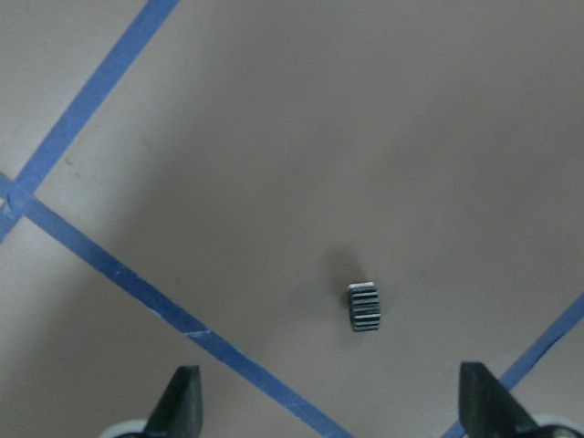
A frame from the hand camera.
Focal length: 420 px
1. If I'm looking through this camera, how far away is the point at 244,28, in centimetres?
18.4 centimetres.
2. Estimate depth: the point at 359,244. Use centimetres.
20.3 centimetres.
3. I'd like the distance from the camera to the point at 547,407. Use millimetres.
222 millimetres.
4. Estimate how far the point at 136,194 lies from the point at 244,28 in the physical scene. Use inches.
3.5 inches.
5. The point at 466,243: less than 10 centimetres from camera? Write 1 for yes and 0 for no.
0
